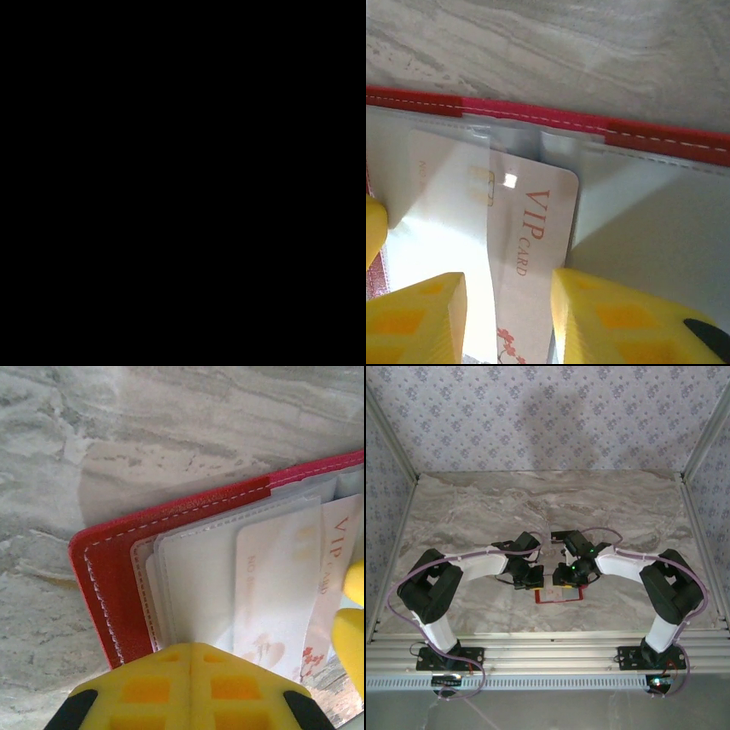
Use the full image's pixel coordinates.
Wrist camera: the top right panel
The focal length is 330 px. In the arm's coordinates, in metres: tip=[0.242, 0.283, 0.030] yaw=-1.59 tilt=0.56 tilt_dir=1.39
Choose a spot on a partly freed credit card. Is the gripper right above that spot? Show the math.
Partly freed credit card: pixel (530, 219)
Going straight down, the gripper lands at: (525, 266)
Offset right in the image ≈ 0.002 m
Offset up in the image ≈ 0.017 m
Image right, in the arm's axes = (cos(yaw), sin(yaw)) = (cos(-1.59), sin(-1.59)) = (-0.019, -1.000)
Image up, in the arm's axes = (-sin(yaw), cos(yaw)) = (1.000, -0.019)
Move = offset right × image right + offset up × image up = 0.002 × (-0.019, -1.000) + 0.017 × (1.000, -0.019) = (0.017, -0.002) m
New position = tip + move = (0.242, 0.283) + (0.017, -0.002) = (0.259, 0.281) m
Length of the move = √(0.017² + (-0.002)²) = 0.017 m
Lined up (within 0.02 m)? 0.017 < 0.02, so yes
